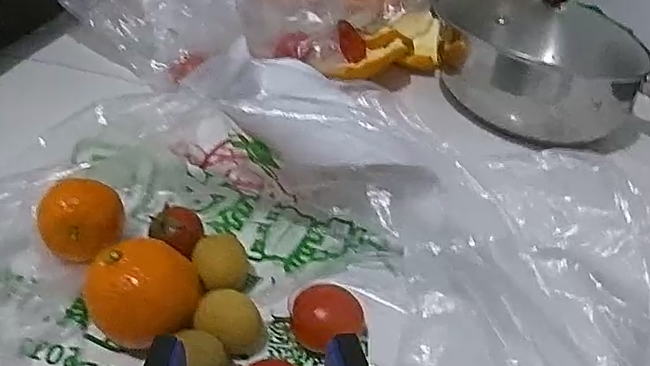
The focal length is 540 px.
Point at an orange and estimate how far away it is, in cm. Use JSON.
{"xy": [142, 289], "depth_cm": 19.5}
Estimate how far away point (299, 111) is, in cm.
23.2
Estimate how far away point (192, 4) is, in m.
0.347
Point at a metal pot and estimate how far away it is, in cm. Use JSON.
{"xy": [547, 75], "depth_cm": 29.0}
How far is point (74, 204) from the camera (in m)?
0.231
